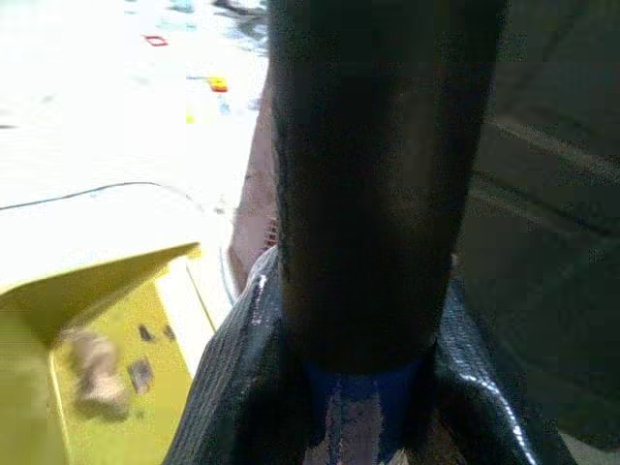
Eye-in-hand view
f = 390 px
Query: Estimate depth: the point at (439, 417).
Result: 5.7 cm
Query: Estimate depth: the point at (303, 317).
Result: 5.8 cm
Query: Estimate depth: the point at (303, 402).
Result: 6.2 cm
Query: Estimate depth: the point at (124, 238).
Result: 87.2 cm
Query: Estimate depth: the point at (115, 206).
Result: 91.5 cm
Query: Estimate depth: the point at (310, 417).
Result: 6.5 cm
